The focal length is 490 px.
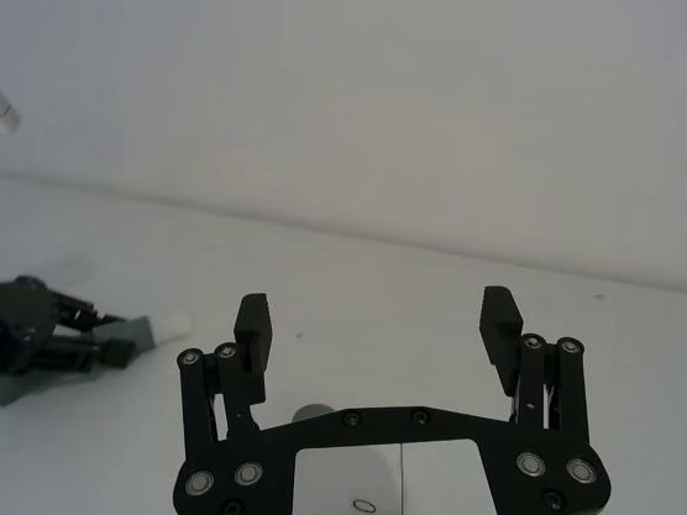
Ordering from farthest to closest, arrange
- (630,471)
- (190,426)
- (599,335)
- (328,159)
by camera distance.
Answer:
(328,159), (599,335), (630,471), (190,426)

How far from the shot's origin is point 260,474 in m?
0.107

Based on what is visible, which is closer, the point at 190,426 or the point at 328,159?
the point at 190,426

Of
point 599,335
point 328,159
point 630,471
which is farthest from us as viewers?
point 328,159

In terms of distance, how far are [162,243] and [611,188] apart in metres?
0.427

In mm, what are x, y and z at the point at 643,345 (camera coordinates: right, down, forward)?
(249, 73, 394)

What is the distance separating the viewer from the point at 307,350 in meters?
0.377

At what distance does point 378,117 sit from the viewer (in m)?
0.443

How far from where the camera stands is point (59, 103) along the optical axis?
512 mm

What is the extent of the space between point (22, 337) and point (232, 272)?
0.618ft

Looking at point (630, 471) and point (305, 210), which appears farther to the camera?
point (305, 210)

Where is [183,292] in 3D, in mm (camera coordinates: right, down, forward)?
(-140, 30, 428)

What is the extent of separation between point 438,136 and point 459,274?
5.19 inches

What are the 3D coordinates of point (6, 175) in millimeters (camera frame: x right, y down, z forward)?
(-399, -97, 582)

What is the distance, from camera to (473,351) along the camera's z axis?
0.381m

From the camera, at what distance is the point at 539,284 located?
17.93 inches

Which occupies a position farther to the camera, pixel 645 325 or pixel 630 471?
pixel 645 325

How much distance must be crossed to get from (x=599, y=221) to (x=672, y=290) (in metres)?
0.101

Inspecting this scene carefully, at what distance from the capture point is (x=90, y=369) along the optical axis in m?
0.328

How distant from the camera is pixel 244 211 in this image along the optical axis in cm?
54.0

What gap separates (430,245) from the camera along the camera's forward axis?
506 millimetres

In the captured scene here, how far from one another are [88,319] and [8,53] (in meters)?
0.322

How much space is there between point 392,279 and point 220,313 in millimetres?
156
